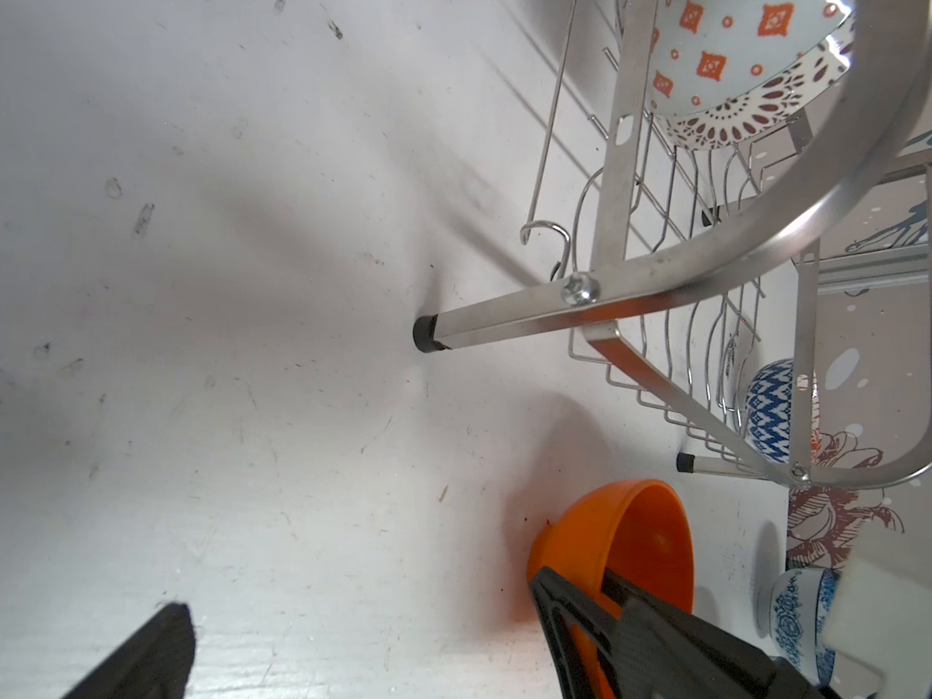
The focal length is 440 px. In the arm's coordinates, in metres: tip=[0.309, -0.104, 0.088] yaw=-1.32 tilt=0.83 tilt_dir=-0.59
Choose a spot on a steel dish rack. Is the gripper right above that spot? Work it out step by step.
Steel dish rack: pixel (677, 261)
Spot straight below the gripper: (258, 536)
Offset right in the image ≈ 0.067 m
Offset up in the image ≈ 0.079 m
Image right, in the arm's axes = (cos(yaw), sin(yaw)) = (cos(-1.32), sin(-1.32)) = (0.248, -0.969)
Image up, in the arm's axes = (-sin(yaw), cos(yaw)) = (0.969, 0.248)
Move = offset right * image right + offset up * image up = 0.067 * (0.248, -0.969) + 0.079 * (0.969, 0.248) = (0.093, -0.045) m
Goal = tip + move = (0.309, -0.104) + (0.093, -0.045) = (0.402, -0.149) m
Distance to move = sqrt(0.093^2 + (-0.045)^2) = 0.103 m
Lined up (within 0.02 m)? 0.103 >= 0.02, so no
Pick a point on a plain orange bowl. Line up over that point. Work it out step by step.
Plain orange bowl: pixel (595, 534)
Spot straight below the gripper: (258, 536)
Offset right in the image ≈ 0.140 m
Offset up in the image ≈ -0.014 m
Image right, in the arm's axes = (cos(yaw), sin(yaw)) = (cos(-1.32), sin(-1.32)) = (0.248, -0.969)
Image up, in the arm's axes = (-sin(yaw), cos(yaw)) = (0.969, 0.248)
Move = offset right * image right + offset up * image up = 0.140 * (0.248, -0.969) + (-0.014) * (0.969, 0.248) = (0.021, -0.139) m
Goal = tip + move = (0.309, -0.104) + (0.021, -0.139) = (0.330, -0.243) m
Distance to move = sqrt(0.021^2 + (-0.139)^2) = 0.141 m
Lined up before moving (within 0.02 m)? 0.141 >= 0.02, so no
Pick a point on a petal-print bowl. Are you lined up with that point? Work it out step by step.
Petal-print bowl: pixel (729, 40)
Spot straight below the gripper: (258, 536)
Offset right in the image ≈ 0.148 m
Offset up in the image ≈ 0.179 m
Image right, in the arm's axes = (cos(yaw), sin(yaw)) = (cos(-1.32), sin(-1.32)) = (0.248, -0.969)
Image up, in the arm's axes = (-sin(yaw), cos(yaw)) = (0.969, 0.248)
Move = offset right * image right + offset up * image up = 0.148 * (0.248, -0.969) + 0.179 * (0.969, 0.248) = (0.210, -0.099) m
Goal = tip + move = (0.309, -0.104) + (0.210, -0.099) = (0.519, -0.203) m
Distance to move = sqrt(0.210^2 + (-0.099)^2) = 0.232 m
Lined up (within 0.02 m)? 0.232 >= 0.02, so no
